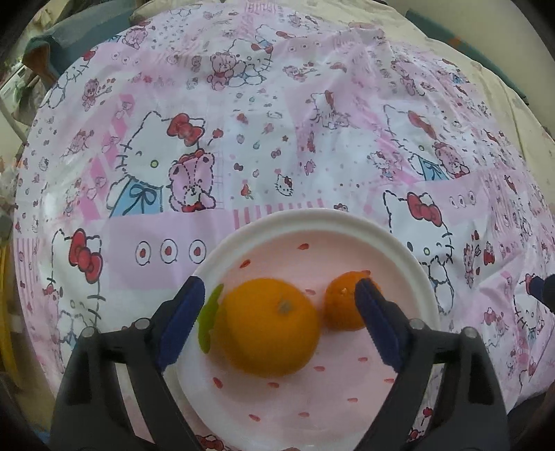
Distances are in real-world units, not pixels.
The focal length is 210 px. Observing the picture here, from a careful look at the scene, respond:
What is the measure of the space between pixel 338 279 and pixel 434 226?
12.9cm

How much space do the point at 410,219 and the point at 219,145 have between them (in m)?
0.197

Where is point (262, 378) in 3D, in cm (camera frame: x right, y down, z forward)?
(-1.2, 11.3, 12.5)

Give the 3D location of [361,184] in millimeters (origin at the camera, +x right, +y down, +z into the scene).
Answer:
(80, -37, 194)

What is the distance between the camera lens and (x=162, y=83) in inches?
8.06

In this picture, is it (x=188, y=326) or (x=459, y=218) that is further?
(x=459, y=218)

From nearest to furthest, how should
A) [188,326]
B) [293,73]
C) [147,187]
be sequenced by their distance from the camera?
[188,326] < [147,187] < [293,73]

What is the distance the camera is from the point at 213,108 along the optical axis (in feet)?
0.684

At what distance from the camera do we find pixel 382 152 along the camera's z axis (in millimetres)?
215

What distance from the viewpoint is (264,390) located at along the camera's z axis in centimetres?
12.0

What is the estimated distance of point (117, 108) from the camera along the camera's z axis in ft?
0.582

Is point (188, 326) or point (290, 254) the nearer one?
point (188, 326)

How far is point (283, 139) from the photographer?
0.191 m

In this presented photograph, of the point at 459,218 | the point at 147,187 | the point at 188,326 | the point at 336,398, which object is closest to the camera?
the point at 188,326

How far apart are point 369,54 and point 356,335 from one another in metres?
0.455

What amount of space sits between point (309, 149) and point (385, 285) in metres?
0.145

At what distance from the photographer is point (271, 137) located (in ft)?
0.629

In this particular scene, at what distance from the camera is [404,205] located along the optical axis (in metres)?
0.187

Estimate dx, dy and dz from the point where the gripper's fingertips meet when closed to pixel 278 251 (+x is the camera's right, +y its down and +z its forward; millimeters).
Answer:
(0, -13, 28)

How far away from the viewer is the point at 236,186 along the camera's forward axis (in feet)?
0.577

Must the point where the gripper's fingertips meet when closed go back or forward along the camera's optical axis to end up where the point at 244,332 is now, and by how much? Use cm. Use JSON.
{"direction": "back", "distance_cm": 3.2}

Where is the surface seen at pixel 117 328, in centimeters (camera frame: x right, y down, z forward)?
(-12.1, 7.9, 11.1)

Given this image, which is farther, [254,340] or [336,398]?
[336,398]

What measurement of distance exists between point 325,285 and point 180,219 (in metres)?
0.125

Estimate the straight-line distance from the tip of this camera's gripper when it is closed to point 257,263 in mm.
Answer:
28

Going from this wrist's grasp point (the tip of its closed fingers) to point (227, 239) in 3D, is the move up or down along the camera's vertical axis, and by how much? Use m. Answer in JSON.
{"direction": "up", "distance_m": 0.023}

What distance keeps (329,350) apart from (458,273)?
158mm
